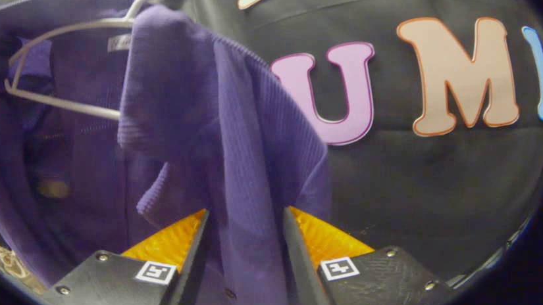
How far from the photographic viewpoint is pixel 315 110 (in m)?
0.547

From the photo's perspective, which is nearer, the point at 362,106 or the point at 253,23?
the point at 362,106

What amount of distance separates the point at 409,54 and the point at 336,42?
192mm

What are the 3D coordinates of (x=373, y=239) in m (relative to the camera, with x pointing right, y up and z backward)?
(0.312, -0.307, -0.535)

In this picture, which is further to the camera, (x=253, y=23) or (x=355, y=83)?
(x=253, y=23)

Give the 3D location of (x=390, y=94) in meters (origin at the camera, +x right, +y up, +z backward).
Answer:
(0.280, 0.137, -0.414)

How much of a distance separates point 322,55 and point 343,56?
62 mm

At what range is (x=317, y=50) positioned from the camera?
1.587ft

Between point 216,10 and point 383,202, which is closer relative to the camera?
point 383,202

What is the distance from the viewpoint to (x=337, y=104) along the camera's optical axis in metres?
0.506

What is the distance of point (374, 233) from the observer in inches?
20.88

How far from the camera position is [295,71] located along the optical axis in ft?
1.781

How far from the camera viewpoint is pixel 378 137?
46.9cm

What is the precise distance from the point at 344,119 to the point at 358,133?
53 millimetres

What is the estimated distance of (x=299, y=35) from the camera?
1.629 ft

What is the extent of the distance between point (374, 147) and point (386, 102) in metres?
0.127

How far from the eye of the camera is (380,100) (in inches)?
17.17

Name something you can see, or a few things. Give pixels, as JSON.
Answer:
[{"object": "purple sweater", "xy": [217, 145]}]
